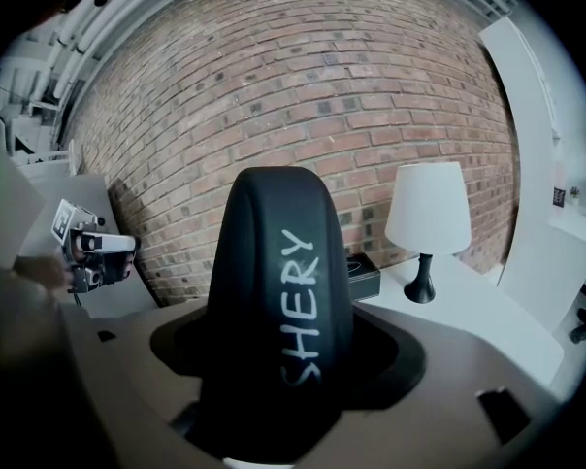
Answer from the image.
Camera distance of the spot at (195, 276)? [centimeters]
Approx. 57.9 centimeters
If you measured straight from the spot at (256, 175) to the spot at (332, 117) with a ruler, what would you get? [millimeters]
Approx. 444 millimeters
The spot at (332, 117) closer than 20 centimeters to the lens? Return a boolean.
False
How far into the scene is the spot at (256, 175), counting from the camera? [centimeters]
Approx. 8.5 centimeters
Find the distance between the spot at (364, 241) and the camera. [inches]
Approx. 19.4 inches
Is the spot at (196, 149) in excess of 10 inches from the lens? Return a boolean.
True
